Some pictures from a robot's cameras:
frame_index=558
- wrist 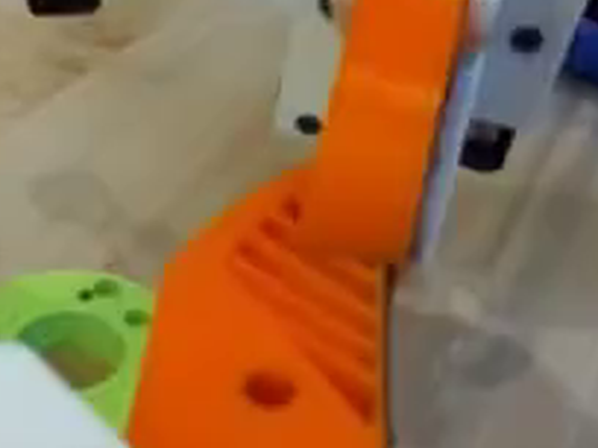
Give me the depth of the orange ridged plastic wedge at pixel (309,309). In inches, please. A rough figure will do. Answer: 6 inches.
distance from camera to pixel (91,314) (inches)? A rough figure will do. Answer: 15 inches.
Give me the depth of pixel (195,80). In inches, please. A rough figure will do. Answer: 22 inches.
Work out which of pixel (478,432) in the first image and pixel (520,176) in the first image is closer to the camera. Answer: Pixel (478,432) in the first image.
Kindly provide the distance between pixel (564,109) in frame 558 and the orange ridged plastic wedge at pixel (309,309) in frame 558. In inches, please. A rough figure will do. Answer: 18 inches.
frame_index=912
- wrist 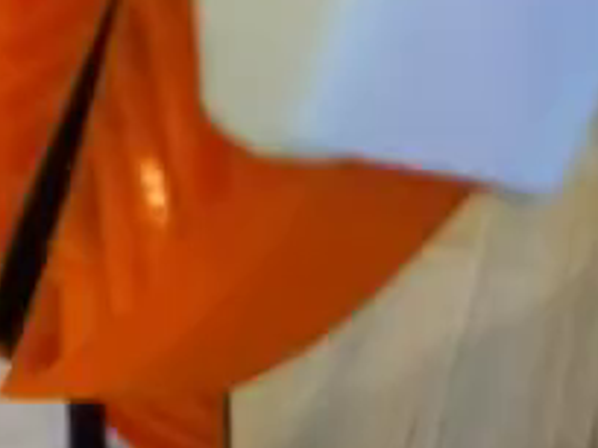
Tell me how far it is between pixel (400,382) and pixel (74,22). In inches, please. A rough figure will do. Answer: 11 inches.
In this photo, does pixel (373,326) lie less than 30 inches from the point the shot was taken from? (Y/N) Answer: Y.
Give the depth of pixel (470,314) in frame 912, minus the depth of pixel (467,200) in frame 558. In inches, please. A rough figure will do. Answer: -3 inches.
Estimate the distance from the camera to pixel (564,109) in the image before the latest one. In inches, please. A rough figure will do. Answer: 23 inches.
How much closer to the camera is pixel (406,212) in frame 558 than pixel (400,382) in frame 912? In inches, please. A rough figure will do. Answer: 9 inches.
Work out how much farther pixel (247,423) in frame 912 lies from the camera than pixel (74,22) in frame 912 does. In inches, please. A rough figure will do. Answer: 9 inches.
